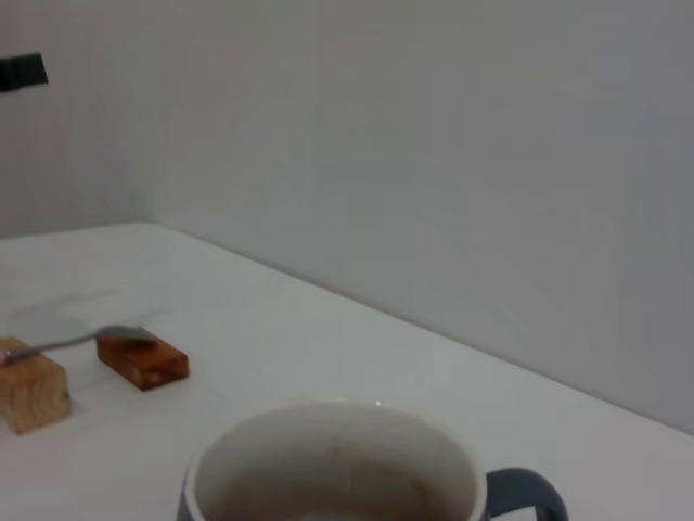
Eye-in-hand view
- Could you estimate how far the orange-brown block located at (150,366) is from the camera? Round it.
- 40 centimetres
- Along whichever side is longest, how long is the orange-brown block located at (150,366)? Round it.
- 6 centimetres
